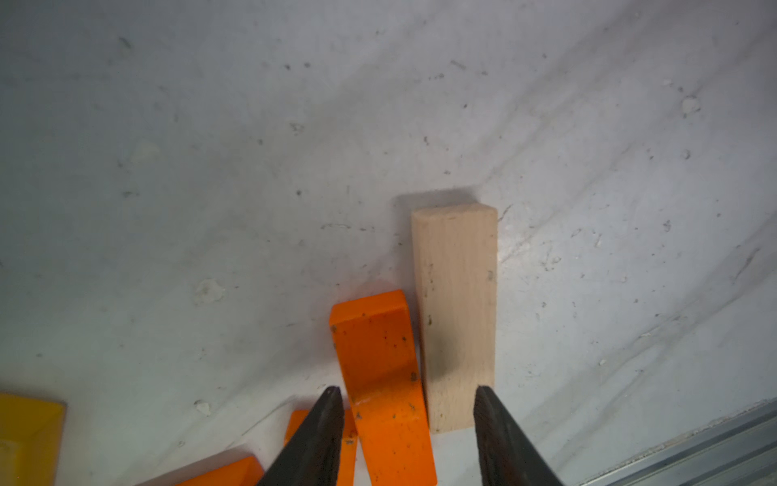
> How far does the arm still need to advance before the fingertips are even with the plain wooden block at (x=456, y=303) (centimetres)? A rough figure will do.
Roughly 2 centimetres.
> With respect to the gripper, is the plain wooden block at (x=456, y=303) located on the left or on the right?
Easy: right.
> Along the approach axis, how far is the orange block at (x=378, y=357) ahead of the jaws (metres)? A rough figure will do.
Close to 0.01 metres.
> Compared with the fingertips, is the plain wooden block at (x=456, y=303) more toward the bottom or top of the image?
The plain wooden block at (x=456, y=303) is closer to the top edge than the fingertips.
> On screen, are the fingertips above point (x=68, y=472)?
Yes.
